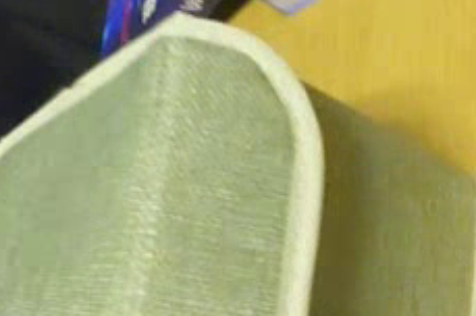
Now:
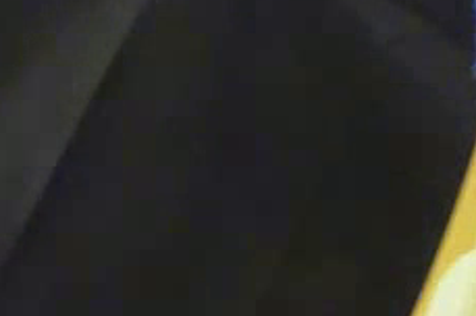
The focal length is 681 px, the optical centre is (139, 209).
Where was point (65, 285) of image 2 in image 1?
out of view
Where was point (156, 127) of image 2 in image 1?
out of view
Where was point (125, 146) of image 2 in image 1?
out of view
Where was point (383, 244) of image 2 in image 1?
hidden
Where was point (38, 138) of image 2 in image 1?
out of view
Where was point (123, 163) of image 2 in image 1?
out of view
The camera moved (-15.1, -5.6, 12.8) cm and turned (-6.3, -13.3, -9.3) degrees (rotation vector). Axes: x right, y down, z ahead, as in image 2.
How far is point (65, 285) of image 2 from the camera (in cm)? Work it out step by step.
Match in image 1: out of view, so can't triangulate
Depth ≈ 91.4 cm
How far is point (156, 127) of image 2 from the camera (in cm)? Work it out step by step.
Match in image 1: out of view, so can't triangulate
Depth ≈ 92.5 cm
